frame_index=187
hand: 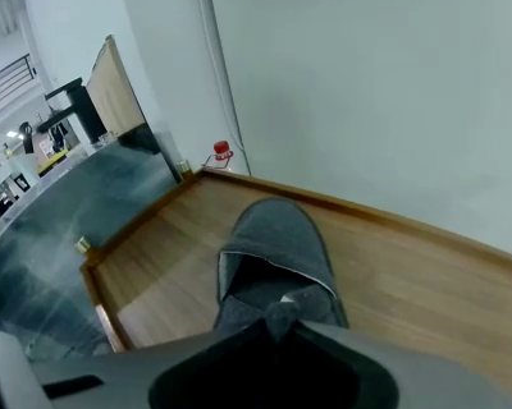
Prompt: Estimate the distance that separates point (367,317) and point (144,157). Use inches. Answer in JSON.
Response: {"result_in": 15.8}

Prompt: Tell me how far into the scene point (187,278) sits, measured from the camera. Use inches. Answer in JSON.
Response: {"result_in": 8.2}

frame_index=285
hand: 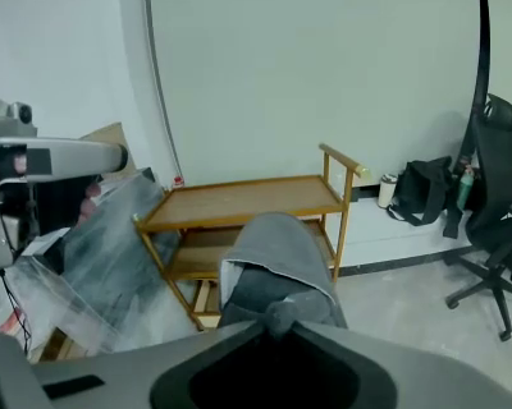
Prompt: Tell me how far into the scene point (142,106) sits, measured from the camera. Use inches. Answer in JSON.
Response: {"result_in": 26.6}

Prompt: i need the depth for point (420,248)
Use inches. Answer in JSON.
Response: {"result_in": 36.1}

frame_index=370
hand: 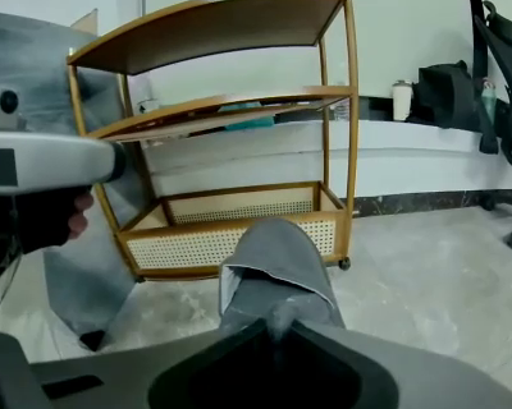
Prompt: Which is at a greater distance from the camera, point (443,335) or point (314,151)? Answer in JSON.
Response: {"result": "point (314,151)"}

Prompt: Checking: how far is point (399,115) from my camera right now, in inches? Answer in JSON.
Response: {"result_in": 27.1}

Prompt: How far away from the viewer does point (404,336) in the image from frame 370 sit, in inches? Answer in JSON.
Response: {"result_in": 10.9}

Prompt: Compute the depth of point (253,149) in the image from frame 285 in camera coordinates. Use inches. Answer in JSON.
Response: {"result_in": 35.3}

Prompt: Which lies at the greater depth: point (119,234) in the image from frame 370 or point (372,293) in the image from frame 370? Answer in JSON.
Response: {"result": "point (119,234) in the image from frame 370"}

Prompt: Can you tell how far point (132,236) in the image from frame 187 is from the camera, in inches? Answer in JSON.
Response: {"result_in": 11.5}

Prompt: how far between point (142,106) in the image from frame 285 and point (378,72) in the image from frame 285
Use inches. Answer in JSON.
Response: {"result_in": 40.2}

